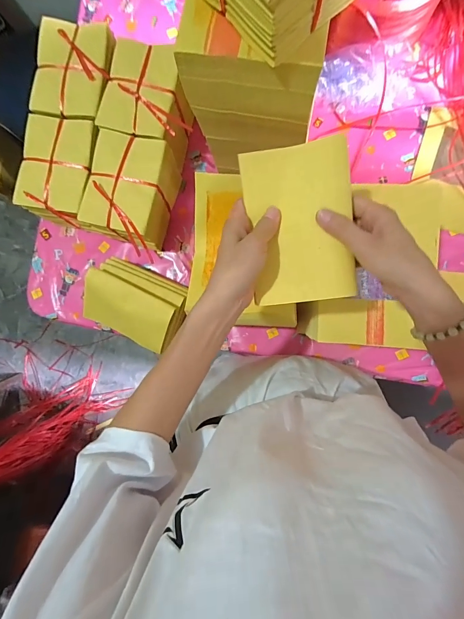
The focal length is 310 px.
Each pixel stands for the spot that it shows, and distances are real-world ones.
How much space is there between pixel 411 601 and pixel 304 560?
2.01 inches

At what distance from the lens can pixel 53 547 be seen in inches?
8.99

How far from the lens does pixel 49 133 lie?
550 mm

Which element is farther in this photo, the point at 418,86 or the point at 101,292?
the point at 418,86

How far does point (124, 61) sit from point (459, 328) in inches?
25.08

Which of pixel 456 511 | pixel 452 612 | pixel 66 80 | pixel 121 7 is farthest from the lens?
pixel 121 7

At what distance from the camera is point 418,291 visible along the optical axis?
0.284m

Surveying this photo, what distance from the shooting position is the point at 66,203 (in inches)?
21.84

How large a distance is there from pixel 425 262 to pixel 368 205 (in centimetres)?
8.2

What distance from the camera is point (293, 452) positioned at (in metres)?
0.262

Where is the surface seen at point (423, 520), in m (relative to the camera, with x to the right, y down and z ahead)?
(0.112, 0.124, 0.182)

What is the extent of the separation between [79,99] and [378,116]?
550mm

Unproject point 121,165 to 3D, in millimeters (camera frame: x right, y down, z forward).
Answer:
(-186, -241, 522)

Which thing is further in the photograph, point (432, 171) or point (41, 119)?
point (432, 171)

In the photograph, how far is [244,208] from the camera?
338 mm

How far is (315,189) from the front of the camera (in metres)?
0.327

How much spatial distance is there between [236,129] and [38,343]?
53.95 inches

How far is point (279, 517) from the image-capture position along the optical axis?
19.7cm

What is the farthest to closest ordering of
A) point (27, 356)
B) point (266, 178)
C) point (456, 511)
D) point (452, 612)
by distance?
point (27, 356)
point (266, 178)
point (456, 511)
point (452, 612)

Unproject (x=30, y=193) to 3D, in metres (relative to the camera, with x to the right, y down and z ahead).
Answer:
(-0.345, -0.197, 0.531)

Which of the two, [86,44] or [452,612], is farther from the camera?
[86,44]

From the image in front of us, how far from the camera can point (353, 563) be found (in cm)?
16.3

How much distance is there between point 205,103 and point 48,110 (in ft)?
1.050
